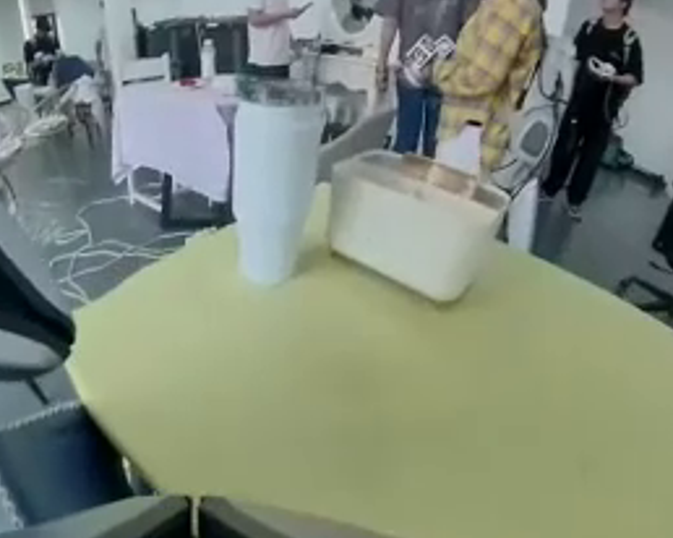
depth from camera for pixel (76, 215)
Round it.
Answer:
2.02 m.
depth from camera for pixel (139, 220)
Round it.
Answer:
2.06 m.
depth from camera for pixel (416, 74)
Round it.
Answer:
1.42 m.
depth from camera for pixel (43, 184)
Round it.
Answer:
2.35 m.
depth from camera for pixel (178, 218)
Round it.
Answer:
2.04 m.
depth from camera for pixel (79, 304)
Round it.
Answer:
1.42 m.
